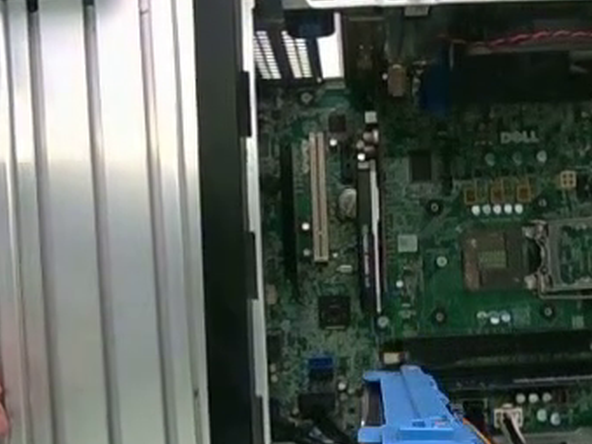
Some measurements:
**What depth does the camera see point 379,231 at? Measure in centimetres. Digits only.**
46.0

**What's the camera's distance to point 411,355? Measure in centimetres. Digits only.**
45.3

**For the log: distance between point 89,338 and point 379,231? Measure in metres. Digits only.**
0.218

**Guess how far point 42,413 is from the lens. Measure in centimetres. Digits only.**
49.9

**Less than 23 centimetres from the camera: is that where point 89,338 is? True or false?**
false

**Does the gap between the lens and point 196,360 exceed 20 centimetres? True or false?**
true

